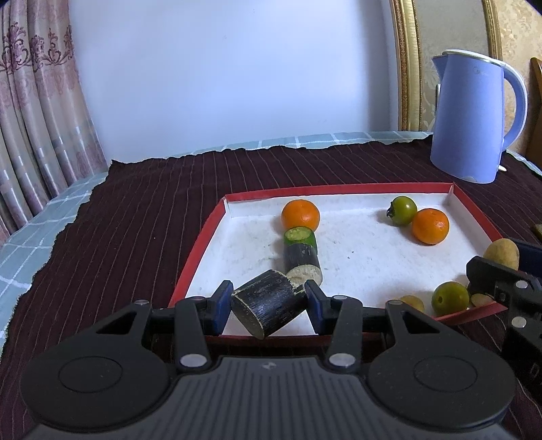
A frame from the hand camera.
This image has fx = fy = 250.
Guess how far pixel x=175, y=18 is from the lens. (Unit: cm) 61.4 centimetres
depth of pixel x=73, y=327
(Unit: cm) 20.5 centimetres
Has pixel x=250, y=197 got more than 10 centimetres of space between it and the camera? yep
